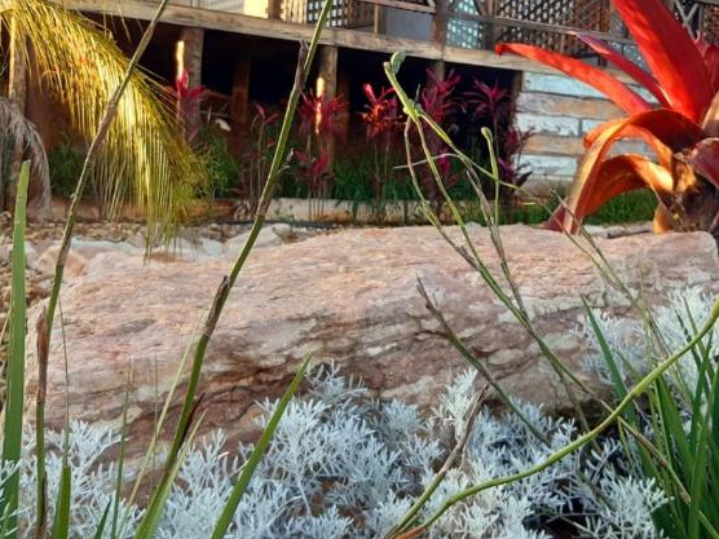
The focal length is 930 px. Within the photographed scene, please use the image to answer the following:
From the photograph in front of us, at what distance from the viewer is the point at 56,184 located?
24.0 feet

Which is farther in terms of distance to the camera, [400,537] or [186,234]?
[186,234]

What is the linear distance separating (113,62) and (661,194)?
2.59m

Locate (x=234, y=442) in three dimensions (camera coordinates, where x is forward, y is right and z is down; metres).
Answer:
(1.55, -0.20, 0.28)

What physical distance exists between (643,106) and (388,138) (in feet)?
14.5

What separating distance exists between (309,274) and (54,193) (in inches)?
229

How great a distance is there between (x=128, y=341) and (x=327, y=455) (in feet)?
1.35

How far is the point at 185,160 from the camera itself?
4762mm

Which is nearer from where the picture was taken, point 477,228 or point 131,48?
point 477,228

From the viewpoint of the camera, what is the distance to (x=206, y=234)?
22.1 feet

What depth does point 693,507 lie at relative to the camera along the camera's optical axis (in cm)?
114

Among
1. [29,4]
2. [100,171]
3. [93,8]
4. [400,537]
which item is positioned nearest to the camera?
[400,537]

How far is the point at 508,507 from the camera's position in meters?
1.25

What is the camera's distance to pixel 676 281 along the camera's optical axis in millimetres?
2048

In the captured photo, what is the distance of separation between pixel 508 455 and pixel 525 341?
26 centimetres

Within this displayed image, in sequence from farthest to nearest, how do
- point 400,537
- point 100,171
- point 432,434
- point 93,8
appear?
point 93,8, point 100,171, point 432,434, point 400,537

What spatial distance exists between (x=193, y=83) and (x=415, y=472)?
6.77 metres

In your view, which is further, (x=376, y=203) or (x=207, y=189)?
(x=376, y=203)

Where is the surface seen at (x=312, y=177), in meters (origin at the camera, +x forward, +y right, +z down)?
(7.15, -0.36, -0.71)

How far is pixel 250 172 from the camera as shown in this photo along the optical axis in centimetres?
749

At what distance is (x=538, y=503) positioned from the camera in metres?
1.38

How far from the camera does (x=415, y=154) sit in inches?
324

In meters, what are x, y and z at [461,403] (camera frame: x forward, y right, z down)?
(1.44, 0.16, 0.20)
